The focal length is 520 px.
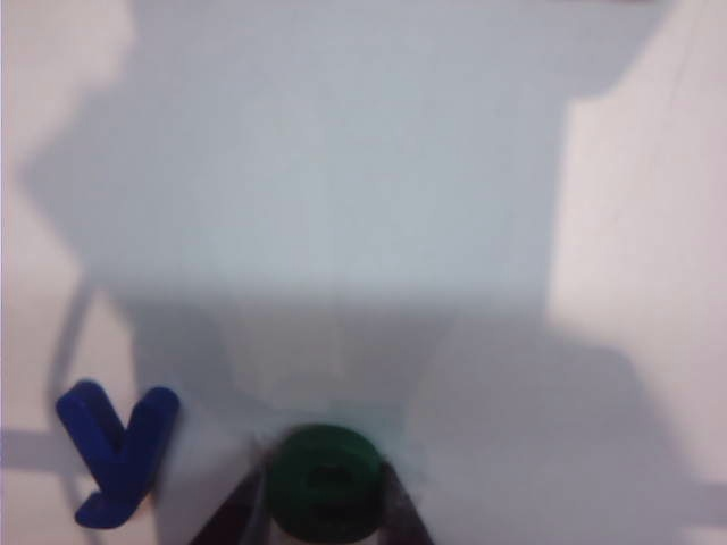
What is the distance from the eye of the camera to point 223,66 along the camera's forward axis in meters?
0.084

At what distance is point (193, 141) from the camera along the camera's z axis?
0.088 metres

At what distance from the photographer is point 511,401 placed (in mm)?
97

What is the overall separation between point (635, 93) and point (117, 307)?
0.097 meters

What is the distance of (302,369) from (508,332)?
39 millimetres

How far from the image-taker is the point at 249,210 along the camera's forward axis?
0.298 feet

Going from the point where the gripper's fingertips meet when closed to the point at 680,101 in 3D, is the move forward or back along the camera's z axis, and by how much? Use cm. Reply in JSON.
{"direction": "back", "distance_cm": 1.7}

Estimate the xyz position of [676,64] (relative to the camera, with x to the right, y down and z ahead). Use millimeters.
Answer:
(46, -31, 78)

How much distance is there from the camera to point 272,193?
0.089 metres

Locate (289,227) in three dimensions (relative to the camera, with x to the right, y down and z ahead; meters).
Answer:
(-0.014, -0.008, 0.091)

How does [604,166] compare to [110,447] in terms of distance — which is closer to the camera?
[604,166]

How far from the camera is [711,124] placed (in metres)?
0.080

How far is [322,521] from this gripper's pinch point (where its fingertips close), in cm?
1.0

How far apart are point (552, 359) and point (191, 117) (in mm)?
76

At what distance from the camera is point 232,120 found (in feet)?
0.283

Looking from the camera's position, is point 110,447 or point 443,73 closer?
point 443,73

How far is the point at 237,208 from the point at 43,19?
0.043m

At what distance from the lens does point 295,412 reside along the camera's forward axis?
0.335 ft

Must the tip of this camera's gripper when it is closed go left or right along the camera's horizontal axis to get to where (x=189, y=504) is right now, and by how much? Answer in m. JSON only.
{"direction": "left", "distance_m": 0.030}

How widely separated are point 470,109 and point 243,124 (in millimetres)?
37

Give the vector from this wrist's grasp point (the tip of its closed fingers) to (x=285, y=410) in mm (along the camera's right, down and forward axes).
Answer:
(-8, -10, 6)

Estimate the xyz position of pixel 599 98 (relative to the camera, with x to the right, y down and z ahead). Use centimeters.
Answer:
(3.5, -2.7, 8.0)

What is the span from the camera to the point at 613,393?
9.4 cm

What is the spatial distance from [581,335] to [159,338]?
0.257 ft
